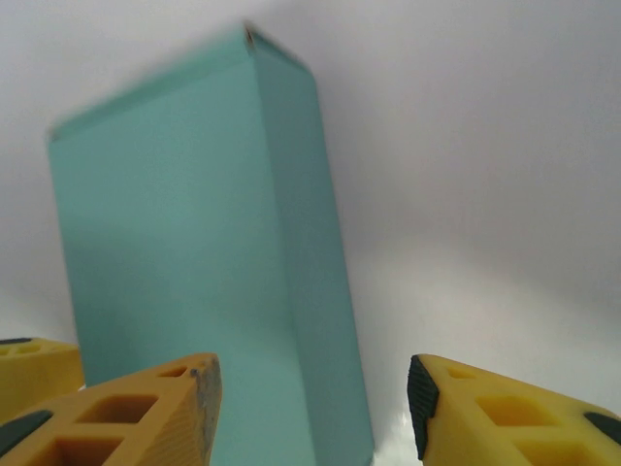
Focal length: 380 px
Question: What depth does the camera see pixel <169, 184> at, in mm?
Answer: 122 mm

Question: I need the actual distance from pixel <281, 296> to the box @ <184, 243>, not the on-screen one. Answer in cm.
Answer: 3.8 cm

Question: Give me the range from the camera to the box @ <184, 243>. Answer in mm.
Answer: 121 mm

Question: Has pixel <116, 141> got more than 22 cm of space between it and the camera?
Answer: no

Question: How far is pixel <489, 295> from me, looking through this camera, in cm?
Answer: 12.1 cm

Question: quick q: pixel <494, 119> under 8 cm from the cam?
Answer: no

